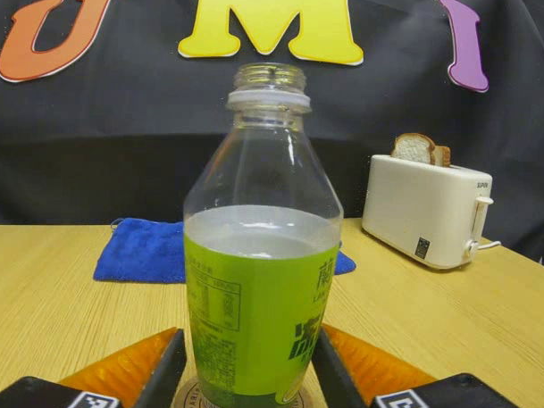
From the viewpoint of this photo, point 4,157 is 13.8 in away.
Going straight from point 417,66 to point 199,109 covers 17.8 in.
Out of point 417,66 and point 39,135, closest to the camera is point 39,135.
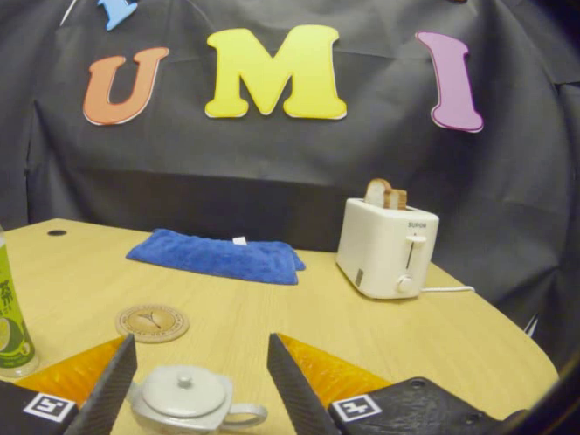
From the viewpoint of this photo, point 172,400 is 4.5 in away.
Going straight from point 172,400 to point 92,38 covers 50.7 in.
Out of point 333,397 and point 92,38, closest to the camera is point 333,397.
